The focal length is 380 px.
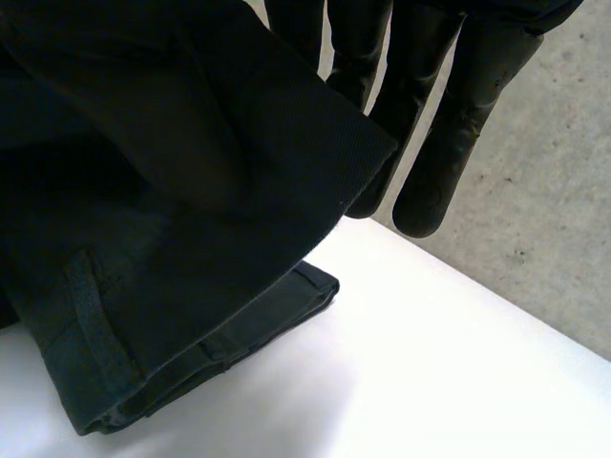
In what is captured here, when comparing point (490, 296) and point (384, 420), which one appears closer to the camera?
point (384, 420)

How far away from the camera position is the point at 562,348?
20.78 inches

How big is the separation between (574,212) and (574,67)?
0.207 m

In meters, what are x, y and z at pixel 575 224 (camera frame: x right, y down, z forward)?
(0.403, -0.002, 0.550)

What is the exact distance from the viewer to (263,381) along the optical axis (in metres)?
0.311

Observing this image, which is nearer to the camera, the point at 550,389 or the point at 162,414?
the point at 162,414

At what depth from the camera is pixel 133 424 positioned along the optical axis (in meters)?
0.251

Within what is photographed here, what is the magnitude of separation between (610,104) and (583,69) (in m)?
0.061

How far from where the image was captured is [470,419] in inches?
13.91

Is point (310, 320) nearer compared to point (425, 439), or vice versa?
point (425, 439)

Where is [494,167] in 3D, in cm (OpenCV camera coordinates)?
(30.3, -9.2, 59.2)

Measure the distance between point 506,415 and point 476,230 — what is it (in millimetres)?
313

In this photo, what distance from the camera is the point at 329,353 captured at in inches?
14.28

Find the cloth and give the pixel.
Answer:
(173,239)

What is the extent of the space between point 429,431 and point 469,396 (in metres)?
0.082

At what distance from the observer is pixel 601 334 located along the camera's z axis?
549mm

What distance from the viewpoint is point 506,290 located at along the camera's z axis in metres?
0.602

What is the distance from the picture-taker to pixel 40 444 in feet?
0.751
